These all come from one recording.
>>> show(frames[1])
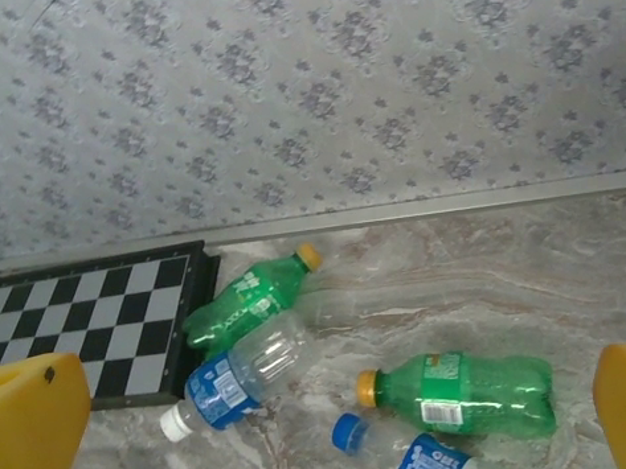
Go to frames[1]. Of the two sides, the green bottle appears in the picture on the right.
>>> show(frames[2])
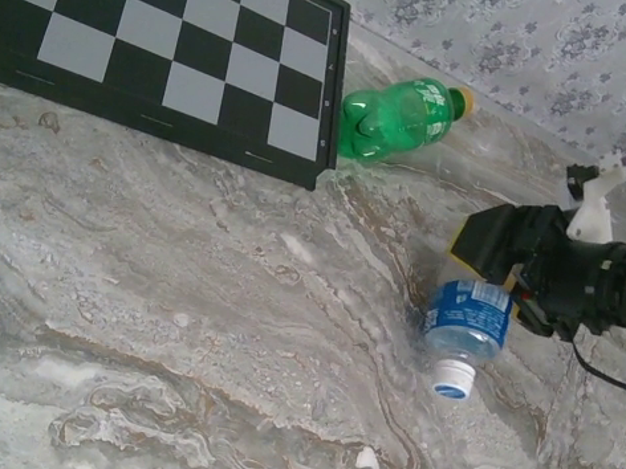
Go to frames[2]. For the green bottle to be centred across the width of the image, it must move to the left.
